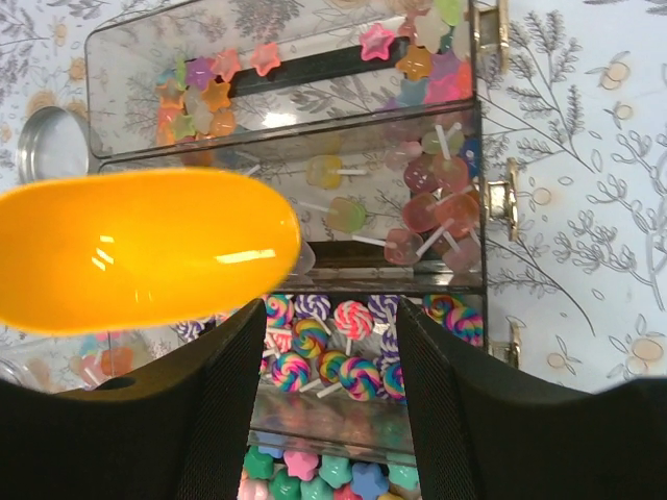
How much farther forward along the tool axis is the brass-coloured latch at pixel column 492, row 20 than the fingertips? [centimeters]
I'd say 12.4cm.
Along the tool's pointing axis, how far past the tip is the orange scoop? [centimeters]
Roughly 2.4cm ahead of the tips.
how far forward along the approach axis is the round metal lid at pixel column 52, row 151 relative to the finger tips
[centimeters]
Still 21.2cm.
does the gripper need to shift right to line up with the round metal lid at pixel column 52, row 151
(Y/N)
N
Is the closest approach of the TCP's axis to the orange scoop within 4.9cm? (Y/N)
N
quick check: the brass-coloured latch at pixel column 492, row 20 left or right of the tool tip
Right, as far as I can tell.
